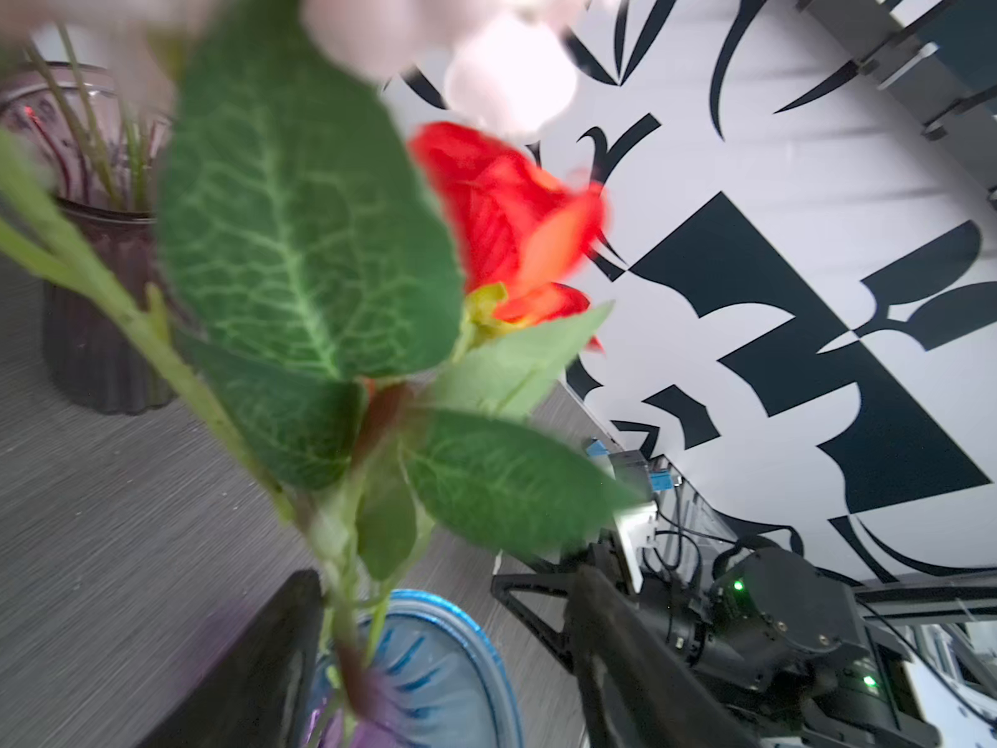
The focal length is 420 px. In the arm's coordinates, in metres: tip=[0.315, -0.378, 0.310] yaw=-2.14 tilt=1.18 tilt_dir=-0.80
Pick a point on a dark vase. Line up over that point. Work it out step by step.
Dark vase: at (100, 372)
Going straight down, the gripper lands at: (242, 672)
Error right in the image ≈ -0.145 m
Error up in the image ≈ 0.158 m
Image right, in the arm's axes = (cos(yaw), sin(yaw)) = (cos(-2.14), sin(-2.14)) = (-0.539, -0.842)
Image up, in the arm's axes = (-sin(yaw), cos(yaw)) = (0.842, -0.539)
Move = error right * image right + error up * image up = -0.145 * (-0.539, -0.842) + 0.158 * (0.842, -0.539) = (0.211, 0.037) m
Goal = tip + move = (0.315, -0.378) + (0.211, 0.037) = (0.526, -0.341) m
Length of the move = sqrt(0.211^2 + 0.037^2) = 0.214 m
Lined up before moving (within 0.02 m)? 0.214 >= 0.02, so no
